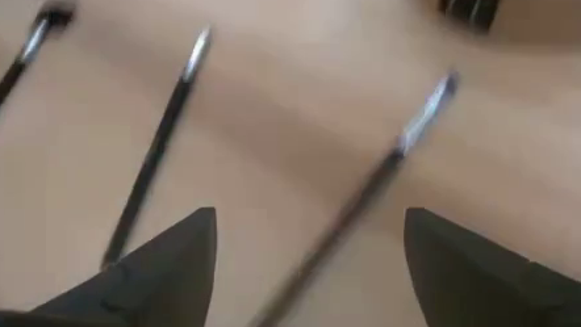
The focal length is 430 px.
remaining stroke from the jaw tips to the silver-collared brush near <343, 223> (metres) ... 0.05
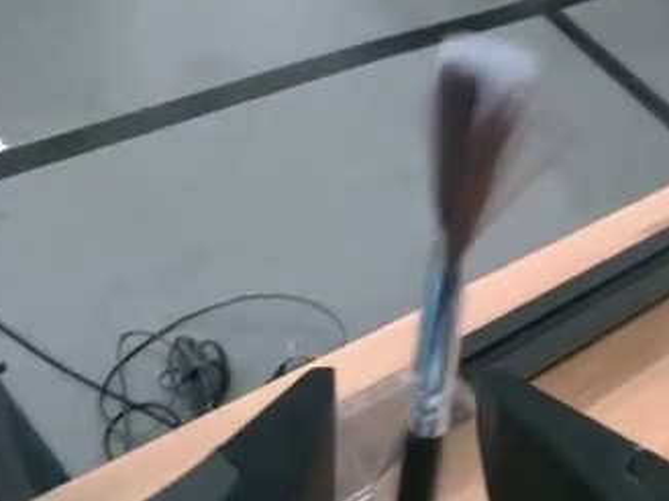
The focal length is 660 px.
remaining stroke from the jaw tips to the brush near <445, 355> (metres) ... 0.01
